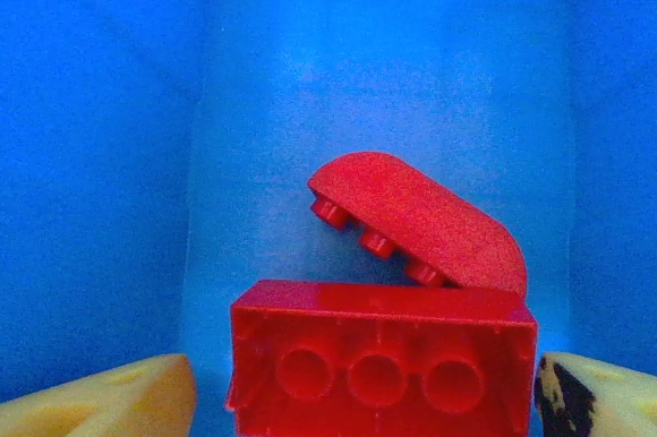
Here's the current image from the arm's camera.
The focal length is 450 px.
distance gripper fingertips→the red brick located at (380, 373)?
0.4 cm.

